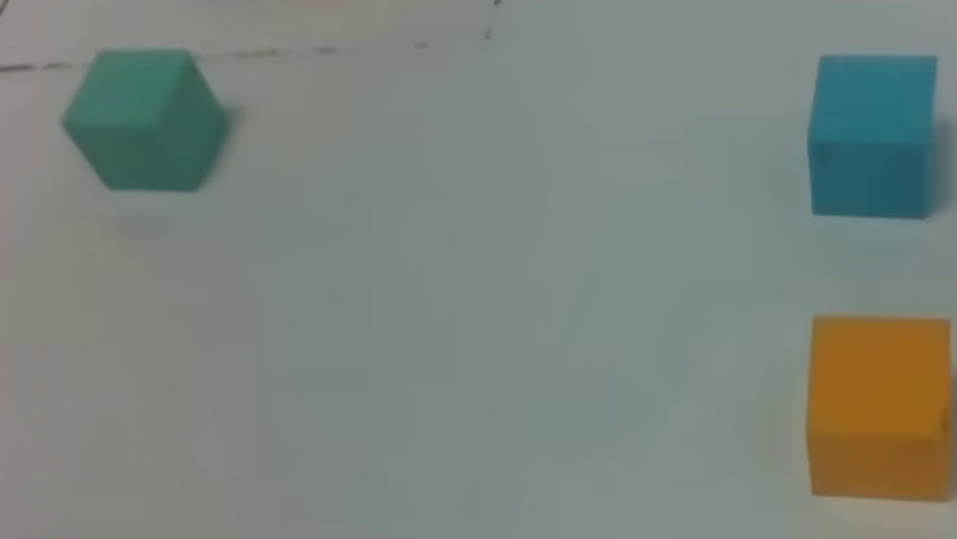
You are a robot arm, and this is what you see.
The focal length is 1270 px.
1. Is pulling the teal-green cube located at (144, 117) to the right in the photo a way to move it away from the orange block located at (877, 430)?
no
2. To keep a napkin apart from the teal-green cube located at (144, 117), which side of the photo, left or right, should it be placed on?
right
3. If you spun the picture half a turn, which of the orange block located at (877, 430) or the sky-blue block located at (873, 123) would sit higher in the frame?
the orange block
